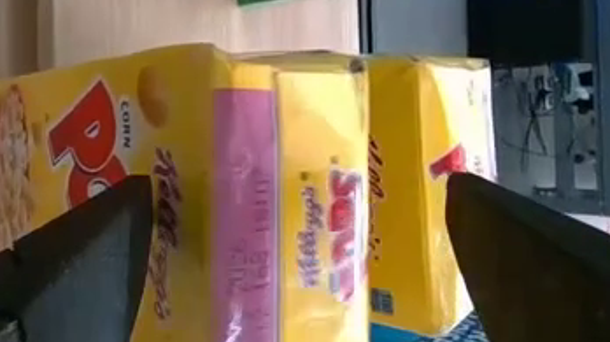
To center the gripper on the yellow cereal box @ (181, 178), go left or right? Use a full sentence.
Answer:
The lateral correction needed for the yellow cereal box @ (181, 178) is to the left.
